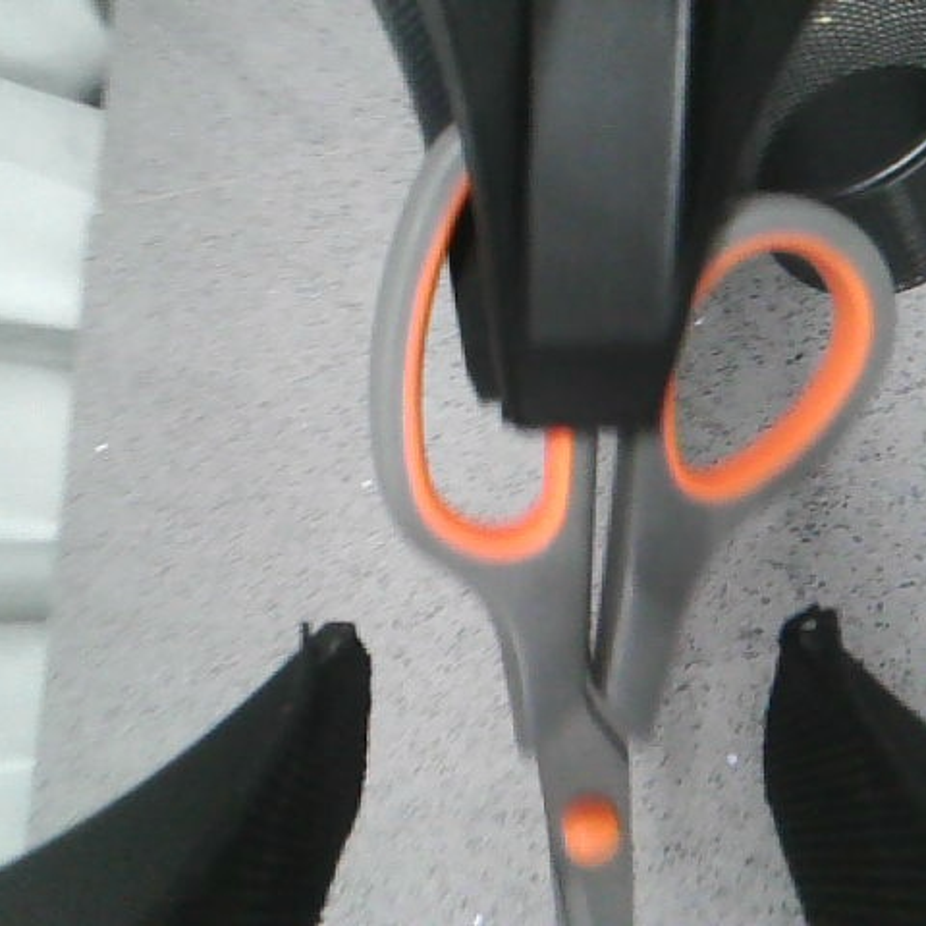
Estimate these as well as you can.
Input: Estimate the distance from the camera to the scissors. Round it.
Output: around 12 cm
